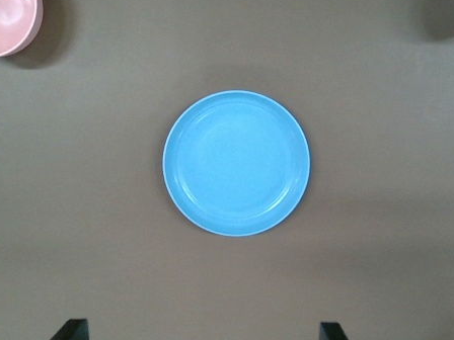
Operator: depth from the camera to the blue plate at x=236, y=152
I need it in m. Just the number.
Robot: 0.545
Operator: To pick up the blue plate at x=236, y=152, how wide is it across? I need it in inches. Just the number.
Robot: 7.8
